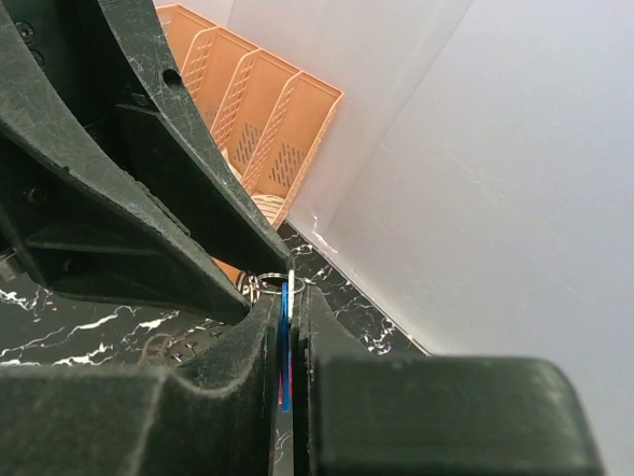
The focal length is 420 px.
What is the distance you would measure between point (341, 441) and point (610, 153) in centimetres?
64.6

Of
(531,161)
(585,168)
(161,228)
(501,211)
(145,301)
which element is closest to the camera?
(161,228)

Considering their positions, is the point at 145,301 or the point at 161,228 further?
the point at 145,301

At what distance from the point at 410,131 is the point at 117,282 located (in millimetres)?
613

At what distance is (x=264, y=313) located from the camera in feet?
0.384

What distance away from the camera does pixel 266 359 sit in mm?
94

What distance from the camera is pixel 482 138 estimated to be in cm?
63.0

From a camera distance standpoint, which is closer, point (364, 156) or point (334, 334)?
point (334, 334)

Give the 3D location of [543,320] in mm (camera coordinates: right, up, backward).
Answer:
(344, -125, -641)

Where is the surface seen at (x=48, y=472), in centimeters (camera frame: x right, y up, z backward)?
(-1.9, -1.7, -3.0)

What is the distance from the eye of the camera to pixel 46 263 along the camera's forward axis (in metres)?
0.151

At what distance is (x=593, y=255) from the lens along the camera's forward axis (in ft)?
1.907

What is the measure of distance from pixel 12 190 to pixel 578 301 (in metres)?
0.678

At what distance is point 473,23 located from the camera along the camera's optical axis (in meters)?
0.601

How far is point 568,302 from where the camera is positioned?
0.613 metres

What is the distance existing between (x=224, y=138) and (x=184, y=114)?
0.657 meters

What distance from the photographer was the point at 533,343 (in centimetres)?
65.7
